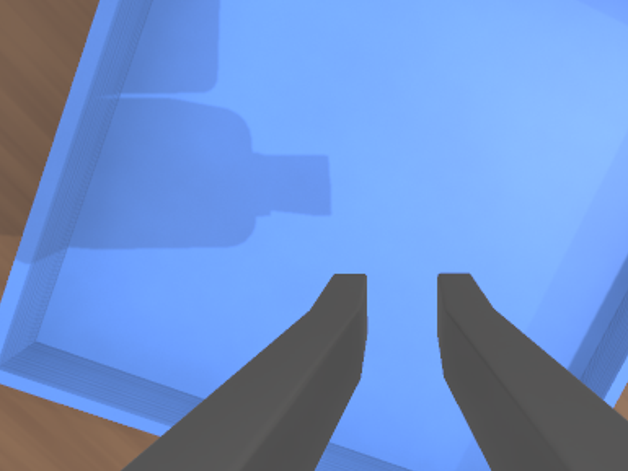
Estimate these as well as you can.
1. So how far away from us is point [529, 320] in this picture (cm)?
21.0
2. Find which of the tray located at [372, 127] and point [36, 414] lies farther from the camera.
point [36, 414]
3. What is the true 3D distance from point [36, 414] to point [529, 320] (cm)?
23.6
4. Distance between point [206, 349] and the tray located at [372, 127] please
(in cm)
12.8
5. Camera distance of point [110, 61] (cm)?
19.3
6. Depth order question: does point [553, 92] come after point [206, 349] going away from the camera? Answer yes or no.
no
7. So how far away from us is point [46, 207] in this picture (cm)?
20.6
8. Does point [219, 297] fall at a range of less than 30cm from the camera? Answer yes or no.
yes
